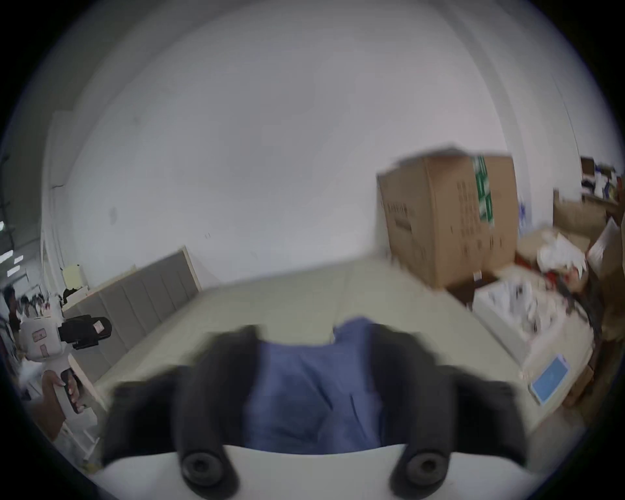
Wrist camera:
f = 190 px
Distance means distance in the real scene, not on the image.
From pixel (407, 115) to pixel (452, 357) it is 1.353m.
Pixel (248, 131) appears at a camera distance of 1.034m.
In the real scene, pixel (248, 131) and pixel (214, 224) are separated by 0.700m, point to point.
